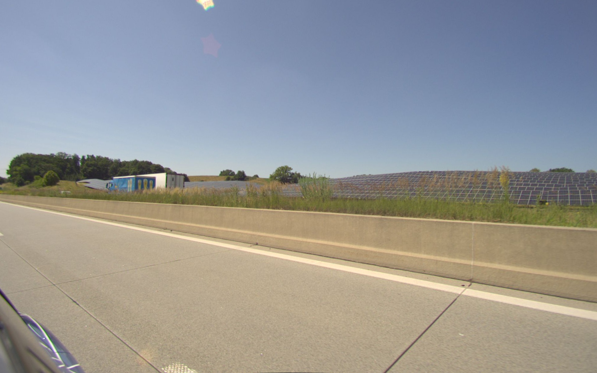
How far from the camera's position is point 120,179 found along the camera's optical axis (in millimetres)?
39444

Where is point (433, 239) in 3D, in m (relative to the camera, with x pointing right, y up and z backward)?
(2.38, -0.89, -5.29)

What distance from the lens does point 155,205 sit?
12238 mm

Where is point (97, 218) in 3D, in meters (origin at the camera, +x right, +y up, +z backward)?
(-10.29, -1.68, -16.28)

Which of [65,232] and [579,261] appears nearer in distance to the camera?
[579,261]

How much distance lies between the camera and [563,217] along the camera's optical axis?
4686 mm

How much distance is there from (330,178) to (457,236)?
19.8ft

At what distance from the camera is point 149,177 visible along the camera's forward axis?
35.7 meters

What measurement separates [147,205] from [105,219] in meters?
4.51

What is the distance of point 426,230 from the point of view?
539 centimetres

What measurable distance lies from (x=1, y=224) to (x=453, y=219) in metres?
18.5

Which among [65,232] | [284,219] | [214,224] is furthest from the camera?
[65,232]

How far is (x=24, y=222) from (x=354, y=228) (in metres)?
16.8

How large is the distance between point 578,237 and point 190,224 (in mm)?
9551

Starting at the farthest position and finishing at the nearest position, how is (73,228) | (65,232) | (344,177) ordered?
(73,228) → (65,232) → (344,177)

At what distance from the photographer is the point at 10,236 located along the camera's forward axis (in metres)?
10.3

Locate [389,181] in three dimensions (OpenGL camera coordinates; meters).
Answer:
(1.96, 0.07, -6.33)

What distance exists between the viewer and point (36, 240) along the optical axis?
365 inches

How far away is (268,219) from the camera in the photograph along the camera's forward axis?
7.97 m

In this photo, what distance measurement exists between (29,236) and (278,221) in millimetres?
8608

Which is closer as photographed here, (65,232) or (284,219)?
(284,219)

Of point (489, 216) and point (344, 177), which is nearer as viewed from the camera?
point (489, 216)

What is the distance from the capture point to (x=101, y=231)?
1117 centimetres
